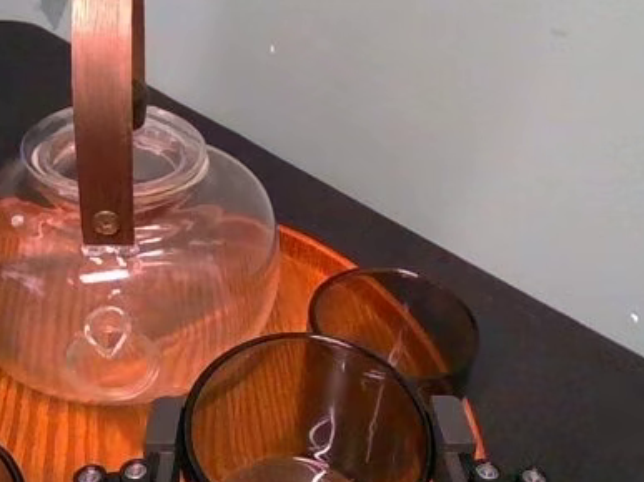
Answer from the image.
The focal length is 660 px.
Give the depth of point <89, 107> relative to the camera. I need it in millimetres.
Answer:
~206 millimetres
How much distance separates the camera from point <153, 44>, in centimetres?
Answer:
~59.4 centimetres
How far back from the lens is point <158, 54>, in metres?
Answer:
~0.592 metres
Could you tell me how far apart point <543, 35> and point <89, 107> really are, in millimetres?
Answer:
~246 millimetres
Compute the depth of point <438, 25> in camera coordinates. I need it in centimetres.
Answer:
~38.7 centimetres
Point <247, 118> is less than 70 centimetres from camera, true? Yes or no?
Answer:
yes
